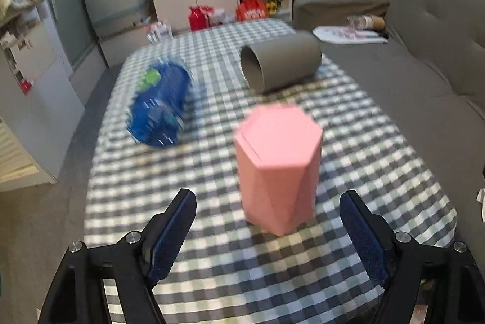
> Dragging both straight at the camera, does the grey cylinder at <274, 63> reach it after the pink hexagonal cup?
yes
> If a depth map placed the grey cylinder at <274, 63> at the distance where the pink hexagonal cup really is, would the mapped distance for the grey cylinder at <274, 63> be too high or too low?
too low
